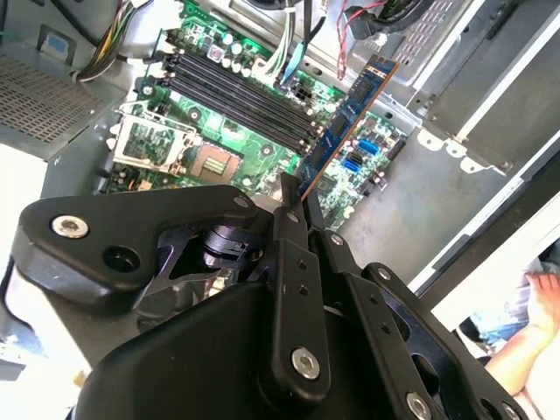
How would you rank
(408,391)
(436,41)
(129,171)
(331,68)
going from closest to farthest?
(408,391) < (436,41) < (331,68) < (129,171)

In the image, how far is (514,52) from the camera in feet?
0.885

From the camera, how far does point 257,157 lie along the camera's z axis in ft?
1.123

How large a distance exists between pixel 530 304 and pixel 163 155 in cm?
102.7

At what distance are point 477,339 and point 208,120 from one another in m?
1.239

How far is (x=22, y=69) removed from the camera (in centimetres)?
24.8

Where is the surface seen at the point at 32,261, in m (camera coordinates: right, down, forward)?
(-0.046, 0.010, 0.064)

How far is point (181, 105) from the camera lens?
0.309m

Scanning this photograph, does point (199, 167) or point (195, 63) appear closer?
point (195, 63)

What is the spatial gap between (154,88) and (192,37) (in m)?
0.055

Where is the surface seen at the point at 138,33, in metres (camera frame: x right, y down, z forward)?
(-0.115, -0.144, 0.282)

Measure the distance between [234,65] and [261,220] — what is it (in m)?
0.208

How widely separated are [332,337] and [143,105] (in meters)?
0.269

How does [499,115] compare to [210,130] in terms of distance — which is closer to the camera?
[499,115]

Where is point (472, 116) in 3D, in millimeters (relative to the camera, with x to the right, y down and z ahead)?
(110, -53, 195)

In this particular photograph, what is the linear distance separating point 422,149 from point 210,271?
0.279m

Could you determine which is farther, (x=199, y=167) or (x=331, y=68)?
(x=199, y=167)

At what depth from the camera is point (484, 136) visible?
0.261 meters

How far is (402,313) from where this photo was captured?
0.103 metres

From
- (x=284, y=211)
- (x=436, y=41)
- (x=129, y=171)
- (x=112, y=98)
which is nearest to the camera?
(x=284, y=211)

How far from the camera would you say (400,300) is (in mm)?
105

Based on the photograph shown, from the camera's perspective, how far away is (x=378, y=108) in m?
0.333

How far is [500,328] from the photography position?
1.009 m
